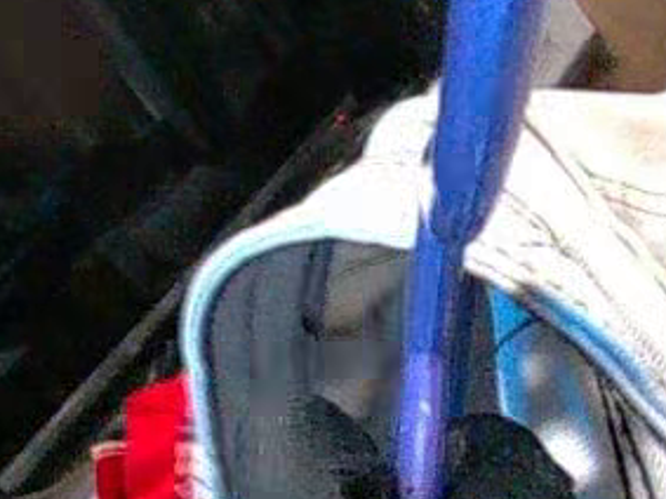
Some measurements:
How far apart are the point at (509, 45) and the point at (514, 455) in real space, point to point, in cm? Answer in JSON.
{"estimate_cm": 3.6}
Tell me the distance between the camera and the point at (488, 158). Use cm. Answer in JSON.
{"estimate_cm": 7.1}
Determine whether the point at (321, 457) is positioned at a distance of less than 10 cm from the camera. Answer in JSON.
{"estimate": true}
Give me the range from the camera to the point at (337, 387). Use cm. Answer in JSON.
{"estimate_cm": 14.0}
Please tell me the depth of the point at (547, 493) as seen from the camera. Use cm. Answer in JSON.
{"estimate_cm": 7.9}
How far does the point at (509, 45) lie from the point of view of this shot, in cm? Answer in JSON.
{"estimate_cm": 6.7}
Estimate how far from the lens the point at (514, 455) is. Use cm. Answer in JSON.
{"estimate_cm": 8.4}
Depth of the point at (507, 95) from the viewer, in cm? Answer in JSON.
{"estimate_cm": 6.9}
